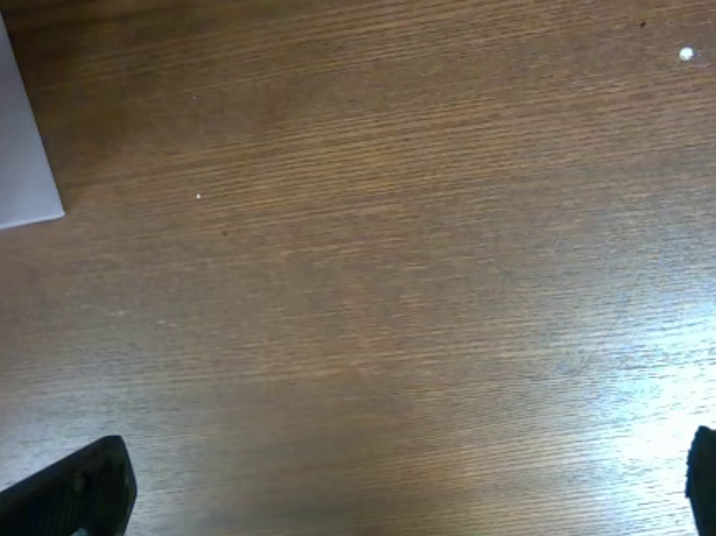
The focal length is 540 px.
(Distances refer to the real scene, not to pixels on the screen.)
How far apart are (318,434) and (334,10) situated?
0.198 m

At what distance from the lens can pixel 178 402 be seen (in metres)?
0.276

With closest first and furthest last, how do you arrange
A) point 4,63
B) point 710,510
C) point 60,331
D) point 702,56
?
point 710,510 < point 702,56 < point 4,63 < point 60,331

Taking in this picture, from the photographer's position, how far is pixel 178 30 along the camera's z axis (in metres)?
0.239

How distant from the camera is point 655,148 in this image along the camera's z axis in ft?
0.729

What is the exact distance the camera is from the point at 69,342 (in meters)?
0.277

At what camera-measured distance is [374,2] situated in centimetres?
22.6

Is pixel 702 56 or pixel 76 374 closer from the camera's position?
pixel 702 56

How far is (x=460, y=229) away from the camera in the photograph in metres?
0.240

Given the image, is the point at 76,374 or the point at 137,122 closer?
the point at 137,122

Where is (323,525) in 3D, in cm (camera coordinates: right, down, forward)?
(-1.8, 13.5, 28.0)

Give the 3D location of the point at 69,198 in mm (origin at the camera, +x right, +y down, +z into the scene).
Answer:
(-136, -33, 261)

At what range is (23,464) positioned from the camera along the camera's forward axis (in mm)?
295

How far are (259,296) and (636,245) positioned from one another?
17.5 cm

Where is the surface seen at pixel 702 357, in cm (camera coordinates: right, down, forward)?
(16.0, 4.2, 23.7)

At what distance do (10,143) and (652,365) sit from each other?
30.4cm

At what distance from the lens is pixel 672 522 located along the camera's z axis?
25.5 centimetres

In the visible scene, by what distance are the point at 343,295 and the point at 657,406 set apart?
0.159 metres

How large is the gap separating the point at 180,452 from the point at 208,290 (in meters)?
0.090

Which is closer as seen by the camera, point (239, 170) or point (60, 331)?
point (239, 170)

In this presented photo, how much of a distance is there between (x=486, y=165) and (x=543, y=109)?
34mm

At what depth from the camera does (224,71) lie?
24.0 cm

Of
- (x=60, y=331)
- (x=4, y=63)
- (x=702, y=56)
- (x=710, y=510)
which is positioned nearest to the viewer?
(x=710, y=510)
